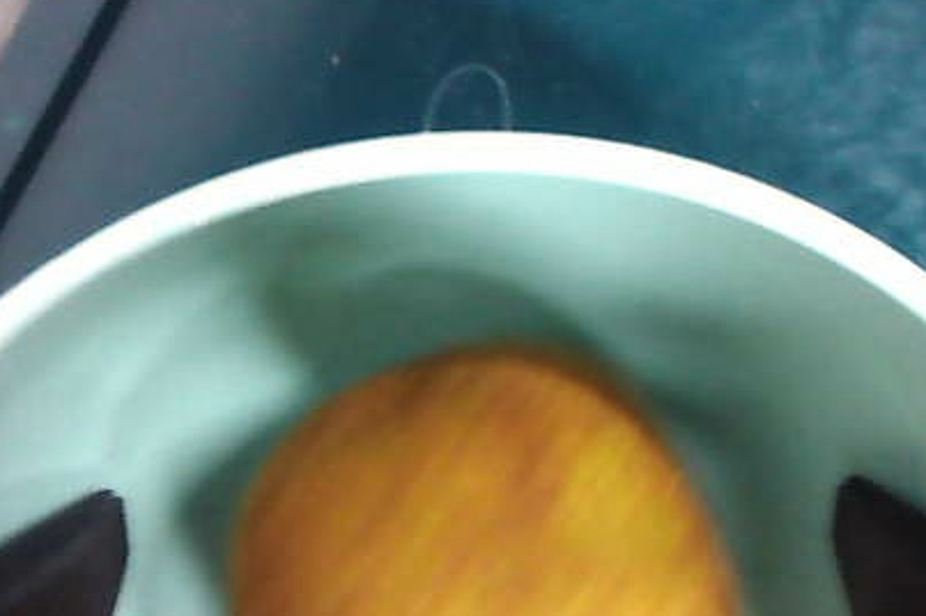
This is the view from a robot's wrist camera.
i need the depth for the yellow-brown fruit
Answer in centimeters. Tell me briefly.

10.7 cm, roughly.

